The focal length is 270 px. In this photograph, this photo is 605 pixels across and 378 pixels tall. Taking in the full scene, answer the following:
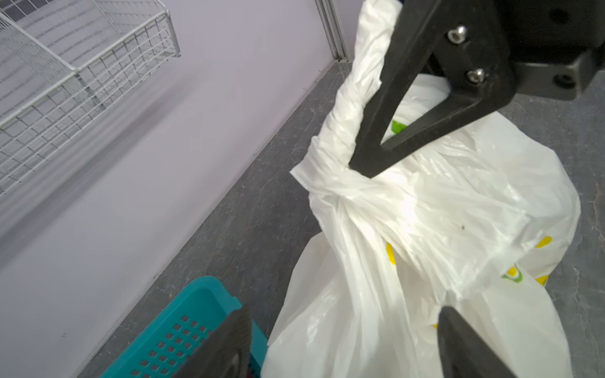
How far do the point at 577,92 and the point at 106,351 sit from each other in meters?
0.622

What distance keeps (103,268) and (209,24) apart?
1.399 ft

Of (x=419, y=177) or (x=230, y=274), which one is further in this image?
(x=230, y=274)

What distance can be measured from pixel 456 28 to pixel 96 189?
52.1 cm

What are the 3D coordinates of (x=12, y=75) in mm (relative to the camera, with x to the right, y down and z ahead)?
(-337, -127, 362)

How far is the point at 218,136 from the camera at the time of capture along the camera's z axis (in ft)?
1.901

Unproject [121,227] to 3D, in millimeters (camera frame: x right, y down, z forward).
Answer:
(-292, 56, 496)

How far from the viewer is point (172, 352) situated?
350 millimetres

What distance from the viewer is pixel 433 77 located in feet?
0.376

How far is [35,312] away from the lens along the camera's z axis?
1.468 feet

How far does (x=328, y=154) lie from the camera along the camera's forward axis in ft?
0.355

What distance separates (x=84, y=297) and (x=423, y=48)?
0.583 metres

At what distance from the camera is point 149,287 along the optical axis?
532 millimetres

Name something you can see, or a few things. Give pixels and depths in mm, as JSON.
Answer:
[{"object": "twisted strap", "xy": [347, 98], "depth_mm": 103}, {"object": "knot", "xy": [335, 186], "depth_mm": 109}]

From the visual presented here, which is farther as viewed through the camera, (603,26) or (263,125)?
(263,125)

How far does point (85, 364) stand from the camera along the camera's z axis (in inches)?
19.38

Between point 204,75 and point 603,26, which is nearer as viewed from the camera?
point 603,26

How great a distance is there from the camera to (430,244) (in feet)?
0.362
